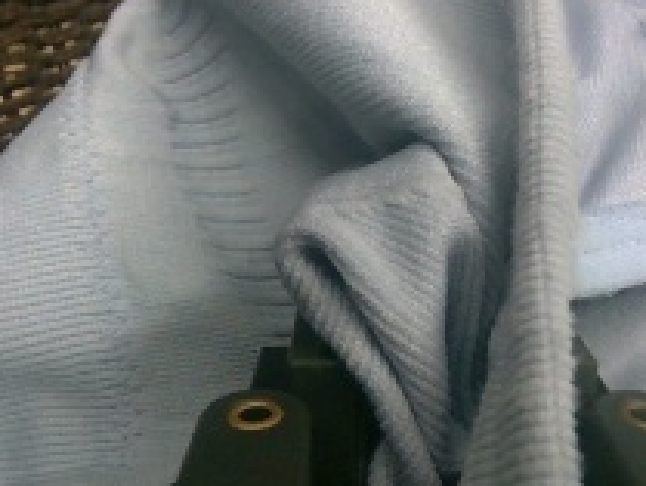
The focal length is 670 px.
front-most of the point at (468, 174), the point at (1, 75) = The point at (468, 174)
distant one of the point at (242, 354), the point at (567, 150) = The point at (242, 354)
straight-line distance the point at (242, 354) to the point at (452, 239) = 2.1 inches
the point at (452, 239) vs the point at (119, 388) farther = The point at (119, 388)
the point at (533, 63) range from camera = 3.5 inches
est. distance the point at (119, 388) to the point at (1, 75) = 8.8 inches
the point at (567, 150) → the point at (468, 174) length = 0.5 inches
